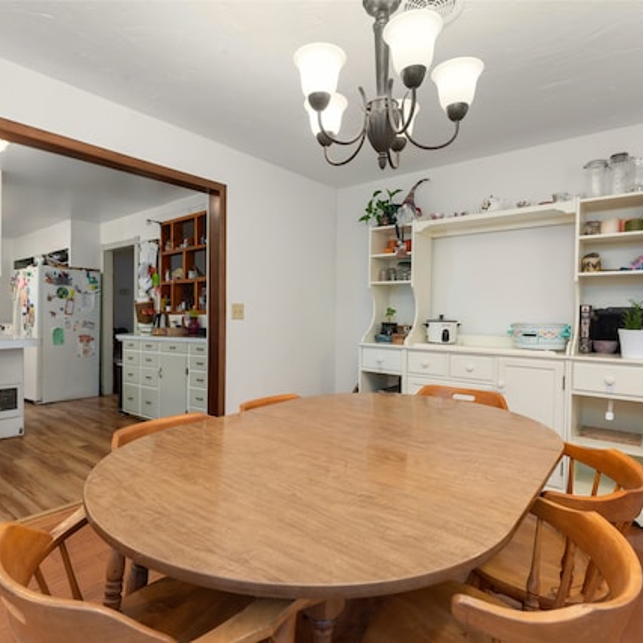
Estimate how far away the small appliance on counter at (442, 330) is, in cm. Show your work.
Endpoints: (424, 325), (460, 325)
Actual size ≈ 26.8 cm
Size in the image = 460 - 424 = 36 px
Focal length ≈ 430 px
Depth = focal length · actual size / size in the image = 430 · 26.8 / 36 = 320.1 cm
